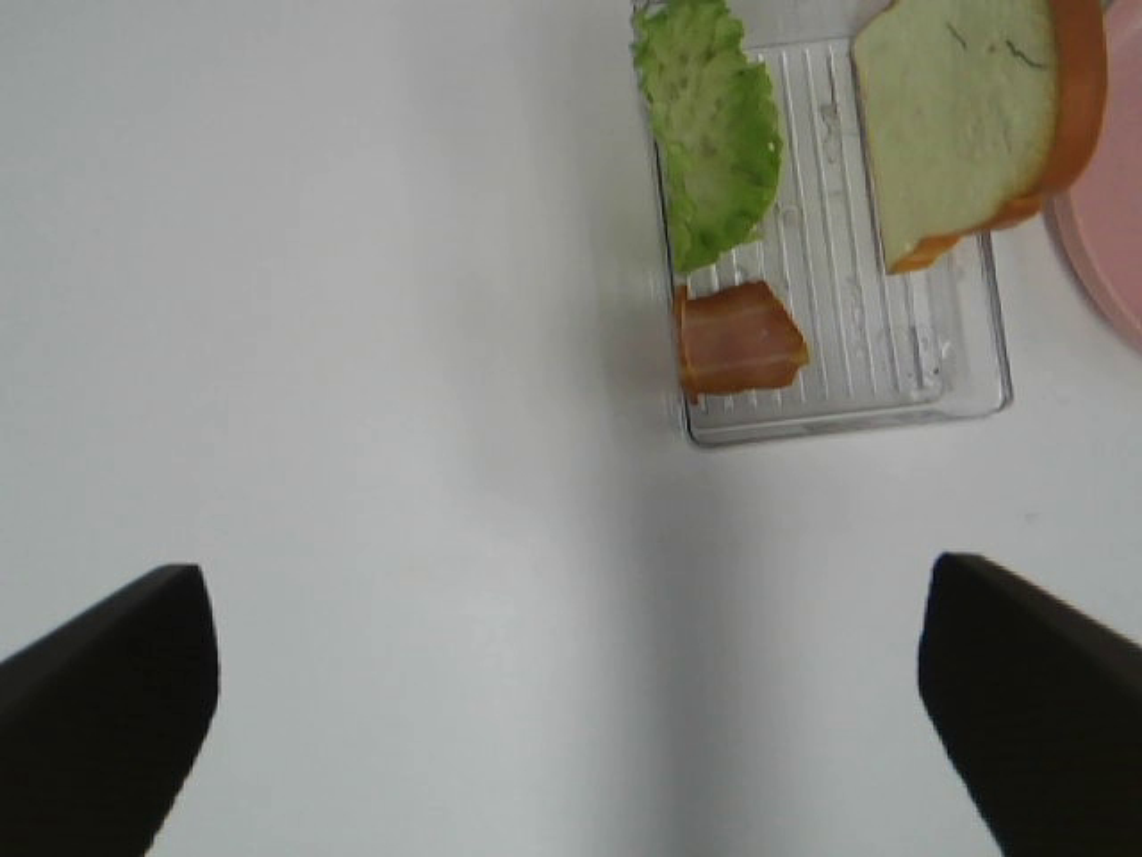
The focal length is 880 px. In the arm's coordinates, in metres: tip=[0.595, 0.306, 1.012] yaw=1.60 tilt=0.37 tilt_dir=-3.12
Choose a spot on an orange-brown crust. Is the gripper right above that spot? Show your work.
Orange-brown crust: at (1080, 36)
Going straight down, the gripper lands at: (554, 466)
Offset right in the image ~ 0.159 m
Offset up in the image ~ 0.143 m
Image right, in the arm's axes = (cos(yaw), sin(yaw)) = (cos(1.60), sin(1.60)) = (-0.029, 1.000)
Image up, in the arm's axes = (-sin(yaw), cos(yaw)) = (-1.000, -0.029)
Move = offset right * image right + offset up * image up = 0.159 * (-0.029, 1.000) + 0.143 * (-1.000, -0.029) = (-0.148, 0.155) m
Target = tip + move = (0.595, 0.306) + (-0.148, 0.155) = (0.447, 0.461) m
Distance to move = sqrt((-0.148)**2 + 0.155**2) = 0.214 m
Lined up (within 0.02 m)? 0.214 >= 0.02, so no
